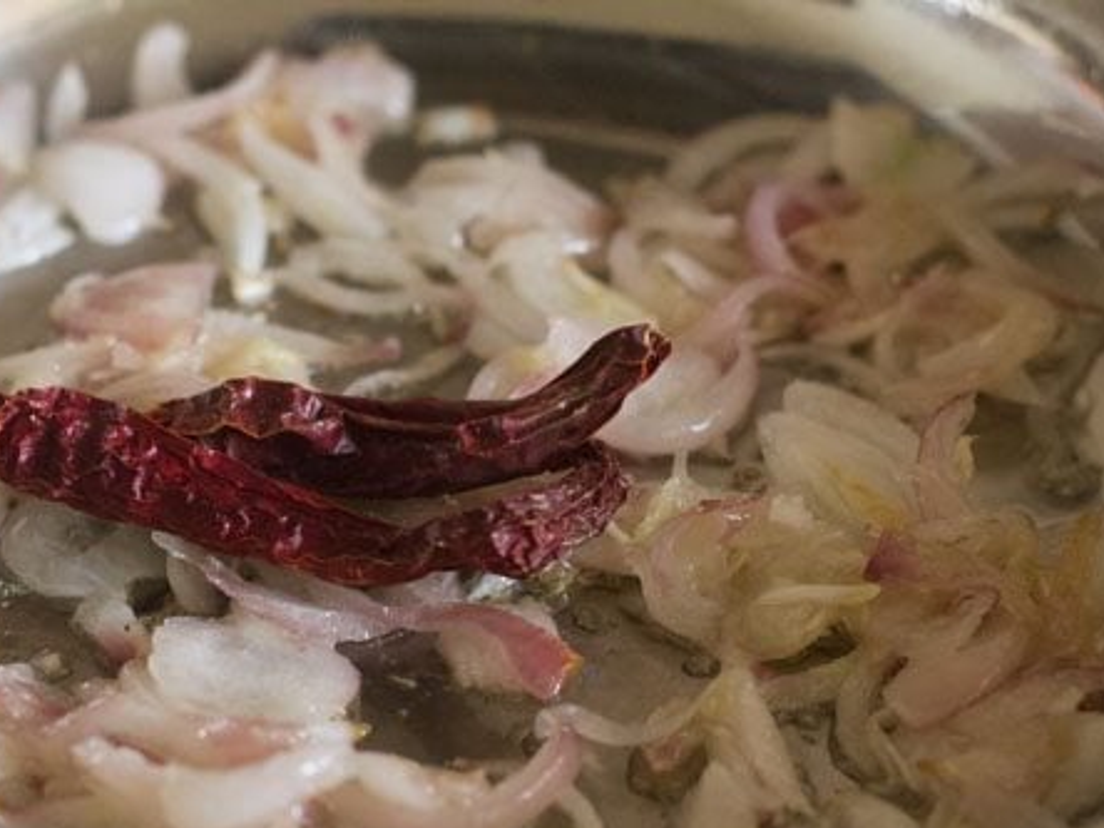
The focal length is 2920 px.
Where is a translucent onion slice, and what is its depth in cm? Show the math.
Position in the image: (451, 799)
Endpoints: (336, 816), (575, 777)
Span in the image = √((575 − 336)² + (816 − 777)²) = 242 px
Physical span ≈ 2.3 cm
Depth = focal length × physical span ÷ span in the image = 2920 × 2.3 ÷ 242 = 27.8 cm
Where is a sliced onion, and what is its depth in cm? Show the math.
Position in the image: (371, 620)
Endpoints: (172, 565), (575, 665)
Span in the image = √((575 − 172)² + (665 − 565)²) = 415 px
Physical span ≈ 4.3 cm
Depth = focal length × physical span ÷ span in the image = 2920 × 4.3 ÷ 415 = 30.3 cm
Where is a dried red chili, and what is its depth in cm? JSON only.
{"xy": [272, 508], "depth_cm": 30.6}
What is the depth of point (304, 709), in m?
0.294
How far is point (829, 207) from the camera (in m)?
0.363
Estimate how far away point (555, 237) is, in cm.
36.0
